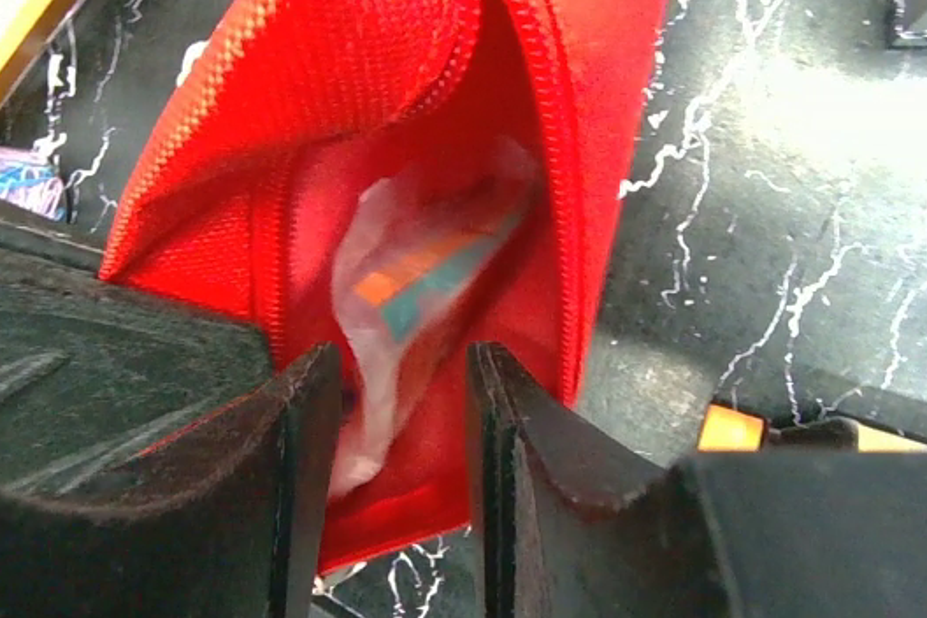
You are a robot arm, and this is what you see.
### For this image, determine the depth of the red pouch.
A: 8.6 cm
B: 1.9 cm
C: 0.9 cm
D: 4.0 cm
A

### Left or right of the gripper: the red pouch?
A: left
B: right
B

